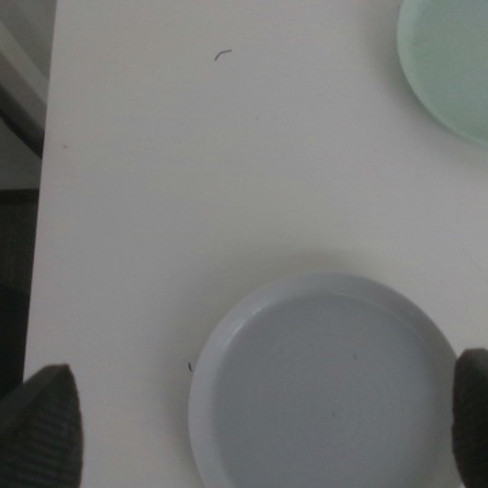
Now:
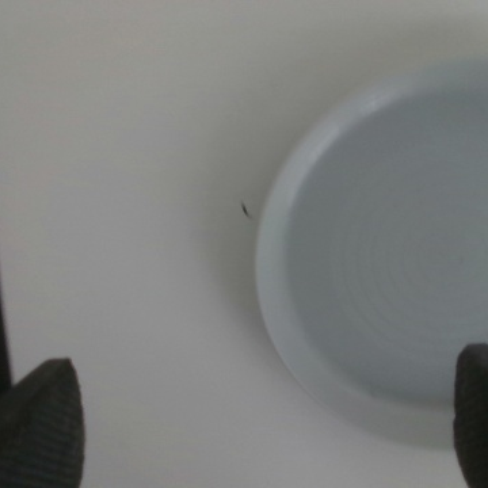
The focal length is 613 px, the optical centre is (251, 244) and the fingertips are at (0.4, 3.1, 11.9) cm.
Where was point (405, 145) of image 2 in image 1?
[293, 326]
